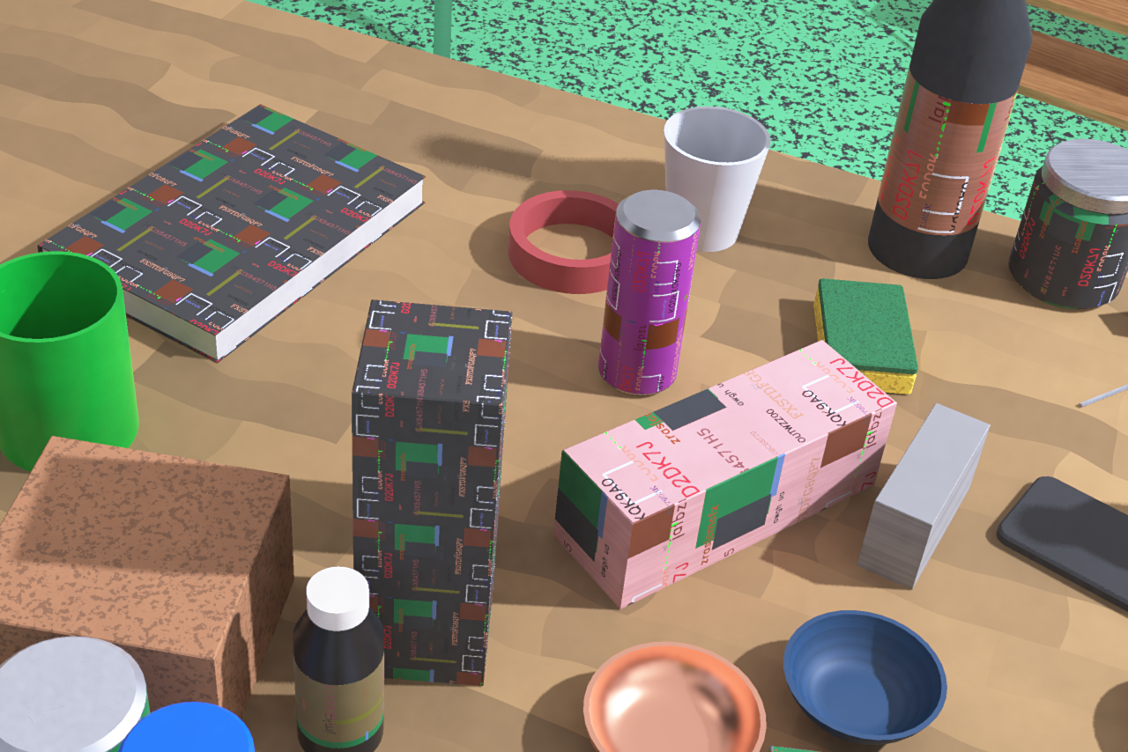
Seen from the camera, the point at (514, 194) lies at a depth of 1271 millimeters.
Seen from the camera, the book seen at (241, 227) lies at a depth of 1173 millimeters.
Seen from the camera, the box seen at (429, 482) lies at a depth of 813 millimeters.
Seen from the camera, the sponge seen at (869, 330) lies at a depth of 1137 millimeters.
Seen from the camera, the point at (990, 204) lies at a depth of 2552 millimeters.
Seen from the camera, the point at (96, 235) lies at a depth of 1153 millimeters.
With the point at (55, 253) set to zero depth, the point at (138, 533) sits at -139 millimeters.
